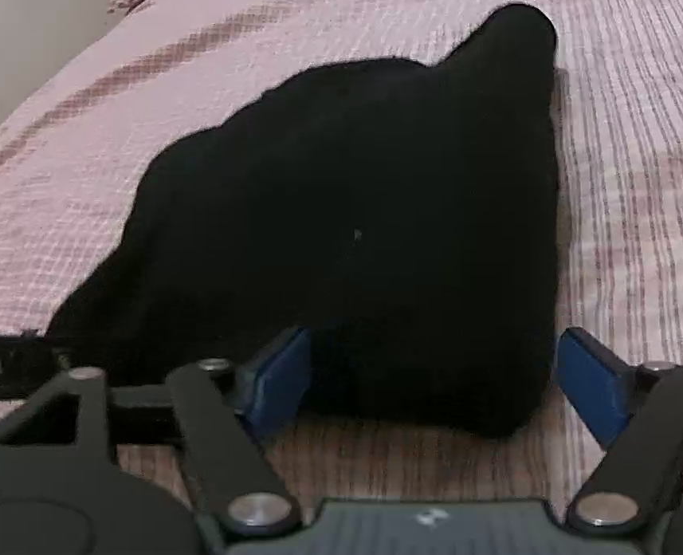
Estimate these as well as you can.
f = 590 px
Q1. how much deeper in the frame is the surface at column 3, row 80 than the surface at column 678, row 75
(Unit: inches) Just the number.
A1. 57.1

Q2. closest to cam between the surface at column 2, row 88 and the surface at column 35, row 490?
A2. surface at column 35, row 490

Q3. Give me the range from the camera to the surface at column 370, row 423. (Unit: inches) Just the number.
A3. 8.1

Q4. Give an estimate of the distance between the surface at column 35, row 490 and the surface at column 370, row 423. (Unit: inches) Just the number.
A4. 6.1

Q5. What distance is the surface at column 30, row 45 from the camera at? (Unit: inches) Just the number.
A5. 71.9

